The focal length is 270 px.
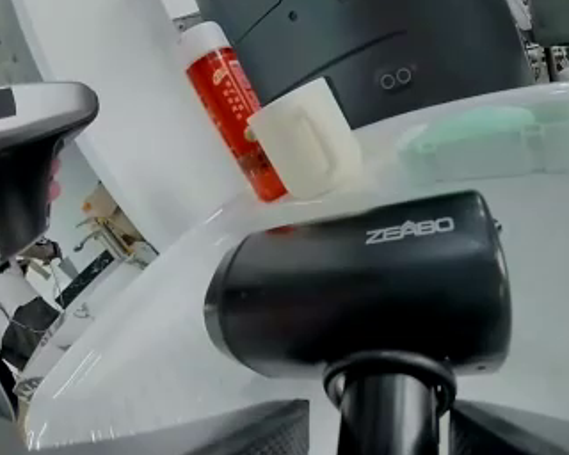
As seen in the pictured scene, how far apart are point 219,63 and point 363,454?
33.8 cm

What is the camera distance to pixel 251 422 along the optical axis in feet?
0.265

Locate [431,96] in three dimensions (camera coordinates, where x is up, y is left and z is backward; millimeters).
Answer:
(193, -190, -326)

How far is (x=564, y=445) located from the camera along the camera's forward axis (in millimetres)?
29

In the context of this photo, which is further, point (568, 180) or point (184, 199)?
point (184, 199)

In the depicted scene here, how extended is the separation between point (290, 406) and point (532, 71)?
514 millimetres

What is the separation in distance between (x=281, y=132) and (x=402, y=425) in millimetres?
223

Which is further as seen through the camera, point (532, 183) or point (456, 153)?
point (456, 153)

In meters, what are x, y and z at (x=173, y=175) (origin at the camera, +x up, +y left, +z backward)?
(0.093, 0.198, -0.496)

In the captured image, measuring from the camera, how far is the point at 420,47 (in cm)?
30.3

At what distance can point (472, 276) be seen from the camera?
7.0cm

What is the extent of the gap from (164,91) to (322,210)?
1.378ft

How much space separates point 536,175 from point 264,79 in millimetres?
495

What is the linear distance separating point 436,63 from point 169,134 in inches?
17.40

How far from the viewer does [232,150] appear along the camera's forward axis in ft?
1.065

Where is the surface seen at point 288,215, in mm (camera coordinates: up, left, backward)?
(12, -4, -286)

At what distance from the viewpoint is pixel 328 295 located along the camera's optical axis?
0.307 feet

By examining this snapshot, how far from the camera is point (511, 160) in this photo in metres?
0.112

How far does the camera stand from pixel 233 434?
0.072m

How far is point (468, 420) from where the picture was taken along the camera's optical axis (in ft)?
0.206

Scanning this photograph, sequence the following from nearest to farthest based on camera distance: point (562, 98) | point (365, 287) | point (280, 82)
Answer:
point (365, 287) → point (562, 98) → point (280, 82)

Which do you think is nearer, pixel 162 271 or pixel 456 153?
pixel 456 153

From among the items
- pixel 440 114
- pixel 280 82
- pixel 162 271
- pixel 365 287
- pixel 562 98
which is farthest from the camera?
pixel 280 82
